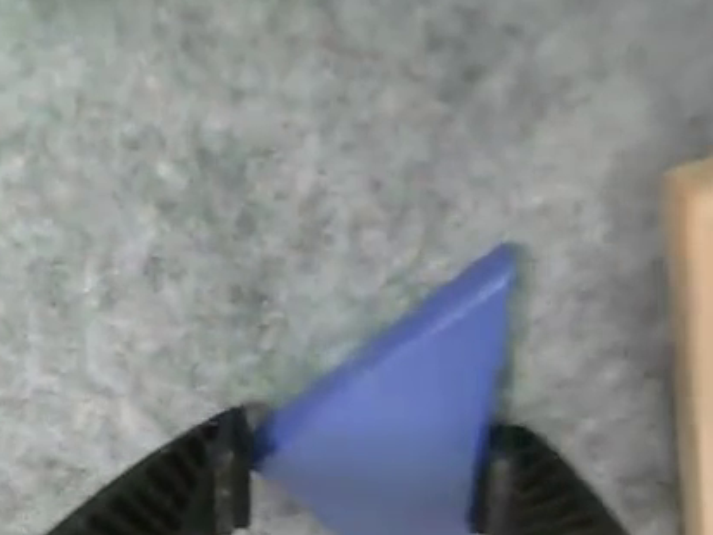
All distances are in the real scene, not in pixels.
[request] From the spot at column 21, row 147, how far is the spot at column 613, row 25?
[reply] Approx. 8.1 cm
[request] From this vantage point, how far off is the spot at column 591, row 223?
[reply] Approx. 11.6 cm
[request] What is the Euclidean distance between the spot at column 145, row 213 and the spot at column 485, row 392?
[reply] Approx. 5.7 cm
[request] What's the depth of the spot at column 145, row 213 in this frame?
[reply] Approx. 11.3 cm
